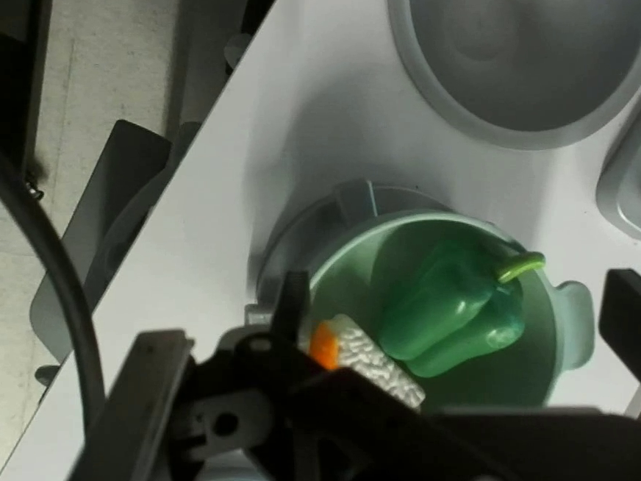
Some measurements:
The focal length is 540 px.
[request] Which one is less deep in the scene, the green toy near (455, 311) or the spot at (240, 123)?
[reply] The green toy near (455, 311) is in front.
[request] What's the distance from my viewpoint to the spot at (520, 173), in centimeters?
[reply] Estimated at 28.5 cm.
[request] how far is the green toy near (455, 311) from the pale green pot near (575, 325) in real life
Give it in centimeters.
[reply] Roughly 5.8 cm in a straight line.
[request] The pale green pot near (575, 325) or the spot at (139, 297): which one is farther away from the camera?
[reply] The spot at (139, 297) is the more distant one.
